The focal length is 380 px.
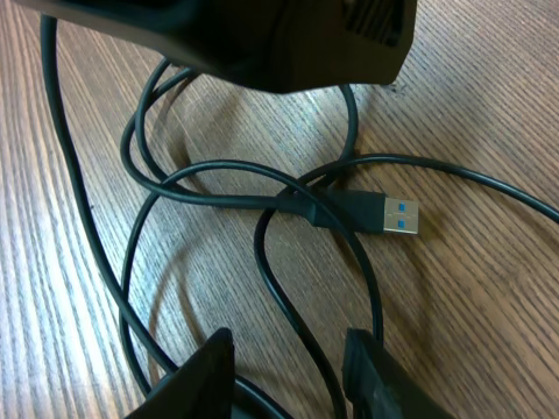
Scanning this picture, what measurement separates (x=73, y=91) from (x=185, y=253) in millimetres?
128

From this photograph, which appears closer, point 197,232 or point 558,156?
point 558,156

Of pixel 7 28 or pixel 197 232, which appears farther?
pixel 7 28

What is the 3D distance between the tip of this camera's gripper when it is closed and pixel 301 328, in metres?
0.046

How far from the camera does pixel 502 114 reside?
14.4cm

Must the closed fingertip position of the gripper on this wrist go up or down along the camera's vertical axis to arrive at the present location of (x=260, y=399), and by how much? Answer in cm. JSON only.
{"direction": "down", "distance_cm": 3.4}

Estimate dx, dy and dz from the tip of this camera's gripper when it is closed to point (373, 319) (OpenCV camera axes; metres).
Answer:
(0.030, 0.005, 0.039)

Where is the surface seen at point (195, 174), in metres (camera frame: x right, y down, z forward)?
(-0.039, -0.017, 0.178)

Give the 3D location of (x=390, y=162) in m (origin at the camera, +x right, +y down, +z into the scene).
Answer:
(0.045, -0.019, 0.151)

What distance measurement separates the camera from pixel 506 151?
0.139 metres

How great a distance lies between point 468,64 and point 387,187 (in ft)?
0.209

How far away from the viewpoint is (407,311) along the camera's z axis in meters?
0.133

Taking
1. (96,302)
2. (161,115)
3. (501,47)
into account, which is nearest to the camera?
(501,47)

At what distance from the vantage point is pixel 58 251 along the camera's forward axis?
0.189 meters

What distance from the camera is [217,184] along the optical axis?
0.566 ft

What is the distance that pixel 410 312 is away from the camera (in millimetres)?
133

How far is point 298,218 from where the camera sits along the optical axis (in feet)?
0.511

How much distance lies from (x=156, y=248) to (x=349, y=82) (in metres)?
0.125

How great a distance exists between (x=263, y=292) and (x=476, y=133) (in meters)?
0.105

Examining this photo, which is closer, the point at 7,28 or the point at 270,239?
the point at 270,239

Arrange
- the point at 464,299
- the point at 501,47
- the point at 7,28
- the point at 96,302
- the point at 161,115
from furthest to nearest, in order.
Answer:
the point at 7,28
the point at 161,115
the point at 96,302
the point at 501,47
the point at 464,299

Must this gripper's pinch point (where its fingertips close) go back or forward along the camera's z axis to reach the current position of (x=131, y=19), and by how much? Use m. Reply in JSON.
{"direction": "back", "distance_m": 0.050}

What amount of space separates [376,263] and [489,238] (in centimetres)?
4.1

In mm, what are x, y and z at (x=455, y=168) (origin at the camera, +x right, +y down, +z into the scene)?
(67, -16, 140)

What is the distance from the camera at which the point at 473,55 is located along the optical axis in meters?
0.154

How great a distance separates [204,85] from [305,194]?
0.094 meters

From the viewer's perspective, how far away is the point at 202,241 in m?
0.166
